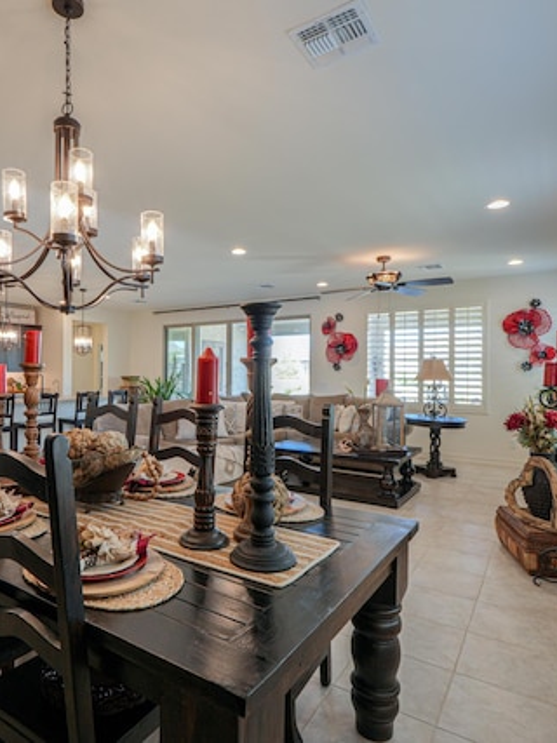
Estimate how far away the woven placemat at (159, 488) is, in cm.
198.8
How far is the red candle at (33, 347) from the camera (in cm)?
199.4
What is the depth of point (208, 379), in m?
1.33
